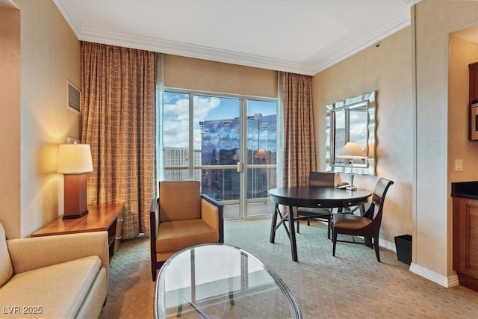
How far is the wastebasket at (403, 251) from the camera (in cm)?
261.7
